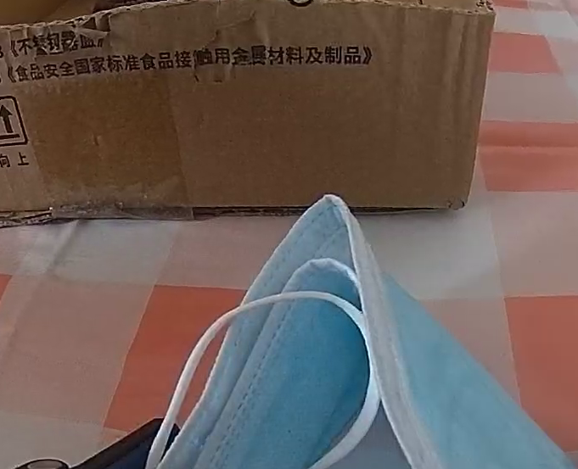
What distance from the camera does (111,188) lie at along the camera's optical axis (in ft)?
0.724

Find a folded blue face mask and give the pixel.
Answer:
[377, 391]

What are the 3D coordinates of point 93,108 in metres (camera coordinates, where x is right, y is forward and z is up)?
(-0.065, 0.200, 0.042)

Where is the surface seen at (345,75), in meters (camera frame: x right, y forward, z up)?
(0.016, 0.187, 0.048)

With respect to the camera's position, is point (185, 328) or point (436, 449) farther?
point (185, 328)

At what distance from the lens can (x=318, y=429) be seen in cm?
13.0

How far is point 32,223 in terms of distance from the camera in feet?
0.768

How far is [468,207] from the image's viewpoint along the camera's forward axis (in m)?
0.221

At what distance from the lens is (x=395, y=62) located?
0.183 m

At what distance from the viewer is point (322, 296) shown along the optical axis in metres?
0.126

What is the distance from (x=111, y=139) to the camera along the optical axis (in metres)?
0.208

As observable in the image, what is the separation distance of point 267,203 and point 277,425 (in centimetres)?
10.7

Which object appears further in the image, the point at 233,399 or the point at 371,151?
the point at 371,151

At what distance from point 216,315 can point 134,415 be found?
42 mm

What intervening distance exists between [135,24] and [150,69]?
0.052ft

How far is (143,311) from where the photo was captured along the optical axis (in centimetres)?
19.4

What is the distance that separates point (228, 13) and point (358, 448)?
124 mm

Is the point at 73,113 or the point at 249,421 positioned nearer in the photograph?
the point at 249,421
